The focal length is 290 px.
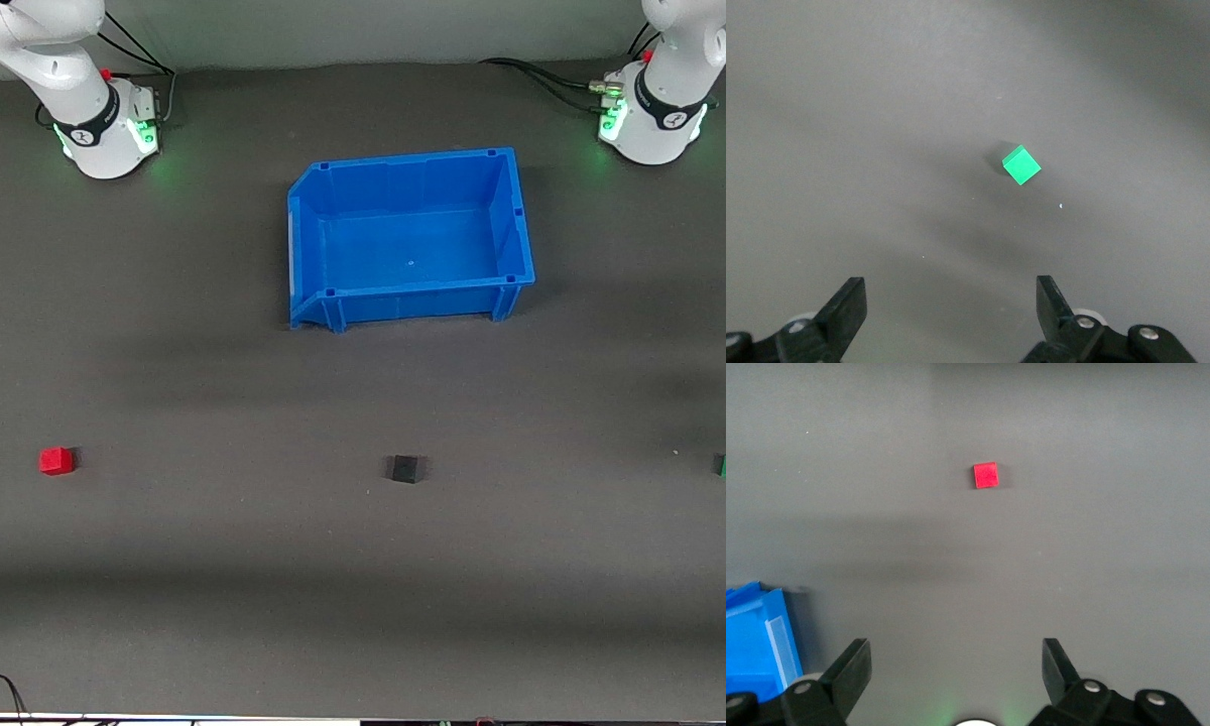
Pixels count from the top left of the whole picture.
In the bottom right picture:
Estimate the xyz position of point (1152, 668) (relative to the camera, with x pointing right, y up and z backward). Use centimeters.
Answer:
(38.8, -26.2, -61.5)

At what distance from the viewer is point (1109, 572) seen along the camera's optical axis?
1.801 ft

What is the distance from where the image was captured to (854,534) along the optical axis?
539 mm

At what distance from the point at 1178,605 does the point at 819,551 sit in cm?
69.9

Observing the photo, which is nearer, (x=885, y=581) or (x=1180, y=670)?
(x=885, y=581)

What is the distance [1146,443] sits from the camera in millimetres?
476

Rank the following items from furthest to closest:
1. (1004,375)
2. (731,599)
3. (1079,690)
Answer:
(731,599) → (1004,375) → (1079,690)

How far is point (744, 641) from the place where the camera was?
0.61m

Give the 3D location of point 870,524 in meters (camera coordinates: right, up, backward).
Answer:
(-0.181, 0.037, -0.532)

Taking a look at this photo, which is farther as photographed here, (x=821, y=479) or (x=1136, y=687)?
(x=1136, y=687)

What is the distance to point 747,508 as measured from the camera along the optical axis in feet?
1.74

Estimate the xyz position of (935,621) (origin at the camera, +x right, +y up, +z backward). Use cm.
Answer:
(-7.1, -15.5, -59.3)

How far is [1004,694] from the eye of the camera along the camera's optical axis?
64.7cm

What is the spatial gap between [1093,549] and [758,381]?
0.63 meters

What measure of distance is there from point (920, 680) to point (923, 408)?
1.793 ft

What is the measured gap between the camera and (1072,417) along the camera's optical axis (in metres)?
0.47

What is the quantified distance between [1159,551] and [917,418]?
48.9cm

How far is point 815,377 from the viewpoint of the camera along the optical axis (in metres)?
0.46

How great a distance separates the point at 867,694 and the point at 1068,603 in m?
0.49

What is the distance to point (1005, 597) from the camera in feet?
1.87

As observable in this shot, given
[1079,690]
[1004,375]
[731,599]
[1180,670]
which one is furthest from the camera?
[1180,670]

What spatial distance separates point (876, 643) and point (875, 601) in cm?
9.9

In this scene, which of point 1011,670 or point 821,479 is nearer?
point 821,479
